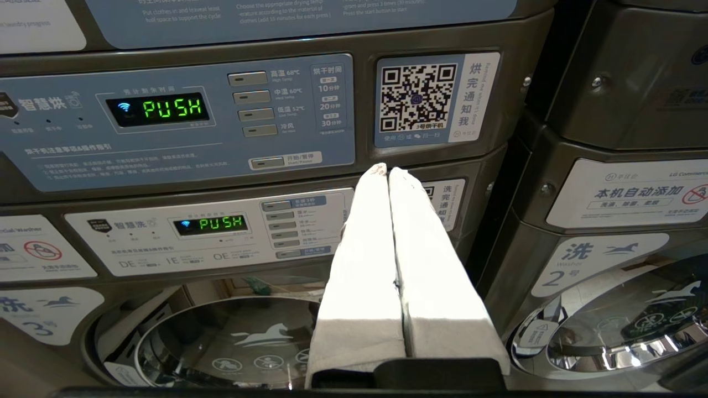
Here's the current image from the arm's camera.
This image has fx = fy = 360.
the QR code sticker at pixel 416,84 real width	6.4 centimeters
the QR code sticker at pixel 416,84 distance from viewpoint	30.5 centimeters
